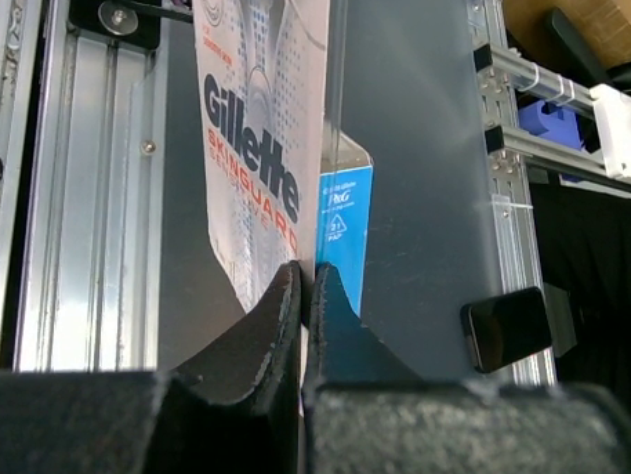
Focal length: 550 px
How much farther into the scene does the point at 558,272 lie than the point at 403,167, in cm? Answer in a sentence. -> The difference in camera distance, the point at 558,272 minus the point at 403,167, is 35 cm.
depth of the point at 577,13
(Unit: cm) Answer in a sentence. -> The estimated depth of the point at 577,13 from the camera is 100 cm.
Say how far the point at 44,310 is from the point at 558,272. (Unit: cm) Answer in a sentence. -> A straight line from the point at 44,310 to the point at 558,272 would be 83 cm long.
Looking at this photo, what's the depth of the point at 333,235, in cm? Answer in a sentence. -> The camera sees the point at 333,235 at a depth of 14 cm.
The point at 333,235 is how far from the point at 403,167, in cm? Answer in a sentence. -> The actual distance between the point at 403,167 and the point at 333,235 is close to 46 cm.
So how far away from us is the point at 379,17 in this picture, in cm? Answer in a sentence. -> Relative to the camera, the point at 379,17 sits at a depth of 62 cm.
